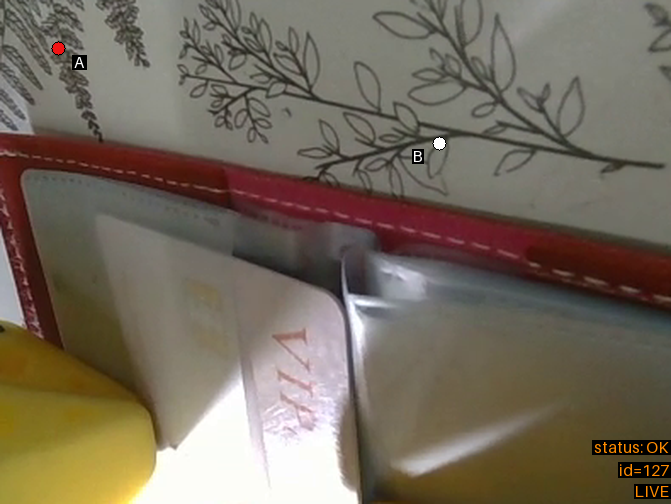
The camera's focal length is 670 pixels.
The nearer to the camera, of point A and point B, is point B.
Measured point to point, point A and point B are 68 mm apart.
